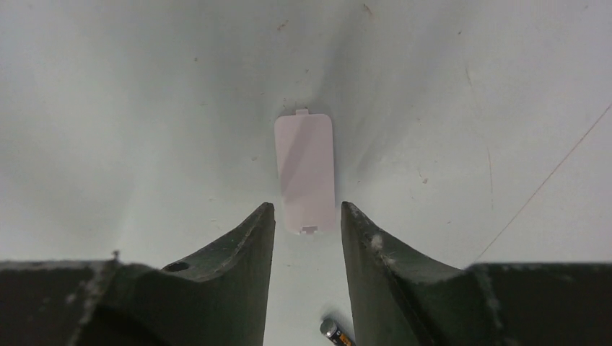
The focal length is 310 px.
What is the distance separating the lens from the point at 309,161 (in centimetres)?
15.7

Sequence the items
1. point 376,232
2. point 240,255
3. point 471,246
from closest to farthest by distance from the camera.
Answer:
point 240,255, point 376,232, point 471,246

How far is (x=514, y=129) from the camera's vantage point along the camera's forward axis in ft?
0.488

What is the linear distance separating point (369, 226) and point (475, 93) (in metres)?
0.087

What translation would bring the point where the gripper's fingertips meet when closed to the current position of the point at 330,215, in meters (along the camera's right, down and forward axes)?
(0.012, 0.005, 0.018)

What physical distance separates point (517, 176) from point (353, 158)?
0.085 metres

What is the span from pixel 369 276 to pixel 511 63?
0.402ft

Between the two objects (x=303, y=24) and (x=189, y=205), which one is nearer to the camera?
(x=303, y=24)

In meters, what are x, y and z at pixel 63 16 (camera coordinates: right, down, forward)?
(-0.110, -0.071, 0.138)

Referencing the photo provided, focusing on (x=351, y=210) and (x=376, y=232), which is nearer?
(x=376, y=232)

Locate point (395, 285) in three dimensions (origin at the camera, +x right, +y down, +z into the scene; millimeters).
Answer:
(16, 21, 58)

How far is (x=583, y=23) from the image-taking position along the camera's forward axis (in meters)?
0.132

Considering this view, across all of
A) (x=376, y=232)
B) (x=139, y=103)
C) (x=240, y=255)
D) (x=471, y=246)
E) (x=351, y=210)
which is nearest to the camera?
(x=240, y=255)

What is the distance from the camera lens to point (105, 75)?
146 millimetres

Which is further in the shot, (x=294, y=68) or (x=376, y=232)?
(x=294, y=68)

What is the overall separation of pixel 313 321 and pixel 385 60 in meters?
0.159

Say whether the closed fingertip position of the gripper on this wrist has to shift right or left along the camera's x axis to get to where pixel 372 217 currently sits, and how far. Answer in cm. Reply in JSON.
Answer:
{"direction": "right", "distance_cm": 3.5}

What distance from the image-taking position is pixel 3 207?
0.571 ft

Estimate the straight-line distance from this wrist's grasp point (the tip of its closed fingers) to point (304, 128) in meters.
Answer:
0.039

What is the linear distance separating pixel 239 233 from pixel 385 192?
88 millimetres

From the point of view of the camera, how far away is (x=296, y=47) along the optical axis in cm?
13.9

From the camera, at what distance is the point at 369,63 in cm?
14.1

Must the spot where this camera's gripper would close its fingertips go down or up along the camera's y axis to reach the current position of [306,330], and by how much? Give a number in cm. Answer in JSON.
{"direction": "down", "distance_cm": 8.3}

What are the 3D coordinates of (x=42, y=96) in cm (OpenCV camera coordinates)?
(-13.1, -3.8, 15.1)

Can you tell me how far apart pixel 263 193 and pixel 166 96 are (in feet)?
0.221

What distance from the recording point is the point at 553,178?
0.514 feet

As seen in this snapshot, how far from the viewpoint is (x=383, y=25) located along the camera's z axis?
0.135 m
